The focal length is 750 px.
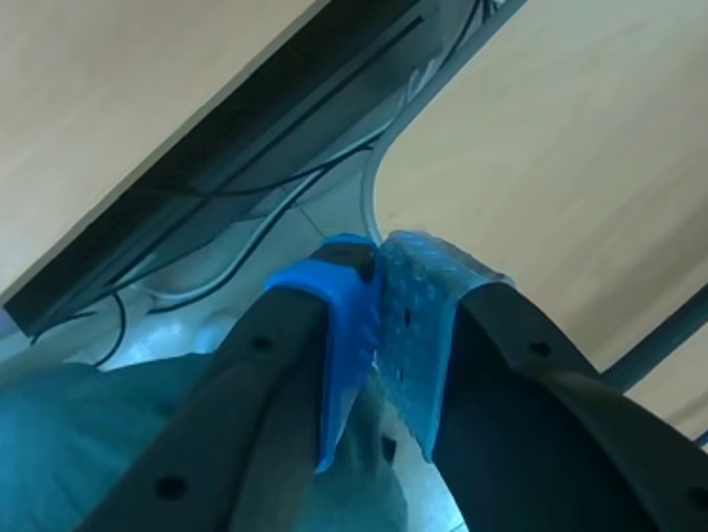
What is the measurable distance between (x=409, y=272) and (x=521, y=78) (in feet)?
1.00

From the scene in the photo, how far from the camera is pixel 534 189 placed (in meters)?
0.41

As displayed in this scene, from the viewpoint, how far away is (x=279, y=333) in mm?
96

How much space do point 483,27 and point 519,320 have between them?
0.33 metres

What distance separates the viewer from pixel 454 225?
0.41 meters

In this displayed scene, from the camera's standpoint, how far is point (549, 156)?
1.322 ft

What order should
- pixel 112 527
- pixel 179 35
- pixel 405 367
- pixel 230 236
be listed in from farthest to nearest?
1. pixel 230 236
2. pixel 179 35
3. pixel 405 367
4. pixel 112 527

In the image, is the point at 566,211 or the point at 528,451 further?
the point at 566,211

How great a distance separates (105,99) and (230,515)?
422 mm

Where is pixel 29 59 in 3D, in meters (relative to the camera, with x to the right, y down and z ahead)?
(-0.201, -0.128, 0.446)

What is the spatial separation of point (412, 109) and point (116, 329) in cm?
89.8

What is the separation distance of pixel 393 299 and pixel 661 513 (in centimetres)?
6.5

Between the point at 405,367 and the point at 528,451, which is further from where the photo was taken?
the point at 405,367

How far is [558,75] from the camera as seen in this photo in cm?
39.6

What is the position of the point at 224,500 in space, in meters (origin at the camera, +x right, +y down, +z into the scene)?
(-0.012, 0.021, 0.068)

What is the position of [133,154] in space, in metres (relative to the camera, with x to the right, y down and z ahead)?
(-0.135, -0.068, 0.450)

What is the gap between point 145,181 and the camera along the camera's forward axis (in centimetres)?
59.5

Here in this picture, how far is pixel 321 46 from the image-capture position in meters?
0.59

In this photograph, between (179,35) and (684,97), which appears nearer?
(684,97)

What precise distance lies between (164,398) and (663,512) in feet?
2.51

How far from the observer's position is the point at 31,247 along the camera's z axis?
1.537 ft

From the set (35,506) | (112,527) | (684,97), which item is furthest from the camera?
(35,506)

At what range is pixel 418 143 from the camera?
0.41 m
